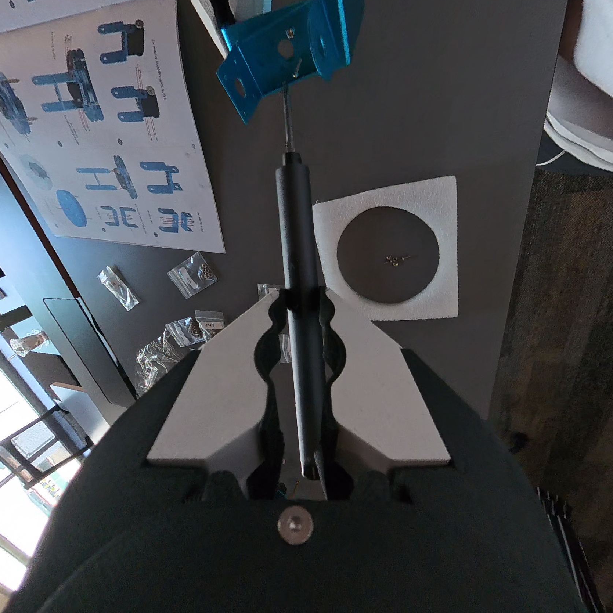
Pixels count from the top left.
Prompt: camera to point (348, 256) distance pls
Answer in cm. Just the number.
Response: 28.6

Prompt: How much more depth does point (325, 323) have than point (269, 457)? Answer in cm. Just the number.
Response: 5.3

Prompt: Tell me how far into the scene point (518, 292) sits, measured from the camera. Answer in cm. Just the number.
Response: 125.5

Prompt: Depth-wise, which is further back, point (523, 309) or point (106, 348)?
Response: point (523, 309)

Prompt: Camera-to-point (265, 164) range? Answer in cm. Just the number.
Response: 27.3

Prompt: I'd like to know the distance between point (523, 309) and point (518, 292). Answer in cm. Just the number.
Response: 8.4

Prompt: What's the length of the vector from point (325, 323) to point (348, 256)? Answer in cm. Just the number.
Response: 16.9

